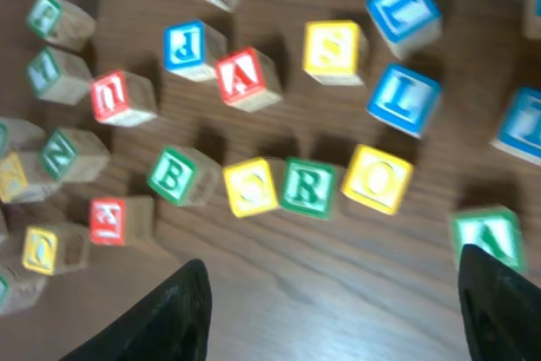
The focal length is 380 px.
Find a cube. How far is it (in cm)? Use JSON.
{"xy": [403, 102], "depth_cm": 20.6}
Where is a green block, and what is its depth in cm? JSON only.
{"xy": [309, 189], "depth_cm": 21.9}
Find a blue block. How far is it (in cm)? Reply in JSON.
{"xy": [540, 132], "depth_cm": 18.5}
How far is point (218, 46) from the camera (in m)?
0.265
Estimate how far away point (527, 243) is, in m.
0.210
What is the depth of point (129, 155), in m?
0.297
